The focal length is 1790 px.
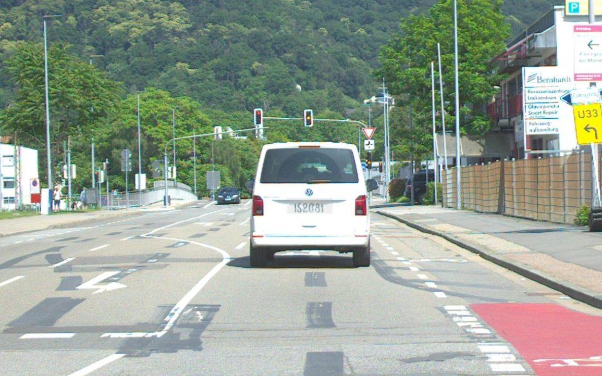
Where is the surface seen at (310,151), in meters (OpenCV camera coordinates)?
(0.15, -0.54, 27.11)

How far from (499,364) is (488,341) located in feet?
6.54

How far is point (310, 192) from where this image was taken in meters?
27.1

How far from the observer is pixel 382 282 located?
24333 mm

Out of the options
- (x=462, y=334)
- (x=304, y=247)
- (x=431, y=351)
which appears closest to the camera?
(x=431, y=351)

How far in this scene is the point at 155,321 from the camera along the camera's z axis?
1844cm

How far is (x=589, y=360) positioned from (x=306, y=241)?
13089 mm

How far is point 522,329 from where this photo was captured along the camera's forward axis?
1698 cm

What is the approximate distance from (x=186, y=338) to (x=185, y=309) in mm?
2918

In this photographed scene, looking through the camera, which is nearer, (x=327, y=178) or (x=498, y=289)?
(x=498, y=289)

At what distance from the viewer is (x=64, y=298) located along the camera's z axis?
2154 centimetres

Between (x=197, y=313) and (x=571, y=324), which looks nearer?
(x=571, y=324)

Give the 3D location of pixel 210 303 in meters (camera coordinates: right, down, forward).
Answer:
(-1.03, 1.32, 20.50)

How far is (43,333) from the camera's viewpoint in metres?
17.4

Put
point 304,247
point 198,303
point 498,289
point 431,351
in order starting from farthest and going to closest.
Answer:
point 304,247
point 498,289
point 198,303
point 431,351

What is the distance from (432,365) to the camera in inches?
539

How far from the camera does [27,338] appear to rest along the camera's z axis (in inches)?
666

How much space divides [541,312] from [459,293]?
3143 millimetres

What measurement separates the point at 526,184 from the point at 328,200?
26.7 metres

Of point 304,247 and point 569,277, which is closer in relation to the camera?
point 569,277

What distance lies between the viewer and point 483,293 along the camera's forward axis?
21980 mm

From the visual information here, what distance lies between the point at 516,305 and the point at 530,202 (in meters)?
33.0

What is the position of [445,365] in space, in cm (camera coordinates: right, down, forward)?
(111, 136, 1368)
